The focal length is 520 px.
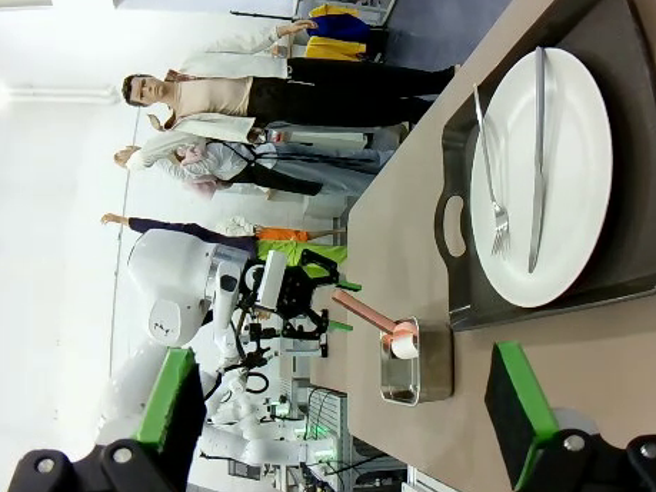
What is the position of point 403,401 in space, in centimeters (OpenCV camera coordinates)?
(11.2, 23.3, 74.9)

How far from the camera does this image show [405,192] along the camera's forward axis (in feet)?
3.12

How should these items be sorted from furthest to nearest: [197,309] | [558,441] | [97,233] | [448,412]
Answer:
[97,233] > [197,309] > [448,412] > [558,441]

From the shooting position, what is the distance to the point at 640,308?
351mm

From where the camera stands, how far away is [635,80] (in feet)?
1.18

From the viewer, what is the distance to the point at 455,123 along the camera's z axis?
0.67 m

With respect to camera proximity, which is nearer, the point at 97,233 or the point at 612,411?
the point at 612,411

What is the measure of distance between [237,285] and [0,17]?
16.169 ft

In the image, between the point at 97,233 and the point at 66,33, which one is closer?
the point at 66,33

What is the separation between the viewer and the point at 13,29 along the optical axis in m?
4.08

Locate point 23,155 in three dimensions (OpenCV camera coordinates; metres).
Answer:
(-3.466, -0.982, 5.123)

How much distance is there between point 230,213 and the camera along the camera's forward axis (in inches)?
226.35

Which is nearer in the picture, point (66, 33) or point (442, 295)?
point (442, 295)

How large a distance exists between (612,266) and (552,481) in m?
0.36

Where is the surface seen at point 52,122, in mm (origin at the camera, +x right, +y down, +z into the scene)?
(-3175, -1372, 5248)

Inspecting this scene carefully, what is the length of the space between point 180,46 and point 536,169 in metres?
4.58

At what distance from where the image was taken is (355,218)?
4.413 ft

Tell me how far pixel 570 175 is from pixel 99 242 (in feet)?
18.57

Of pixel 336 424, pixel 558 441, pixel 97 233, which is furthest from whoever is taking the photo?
pixel 97 233

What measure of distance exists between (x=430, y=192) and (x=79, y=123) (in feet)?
18.33

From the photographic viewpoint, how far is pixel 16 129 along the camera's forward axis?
5.11m

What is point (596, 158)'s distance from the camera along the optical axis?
390 millimetres

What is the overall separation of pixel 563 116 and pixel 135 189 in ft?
18.33
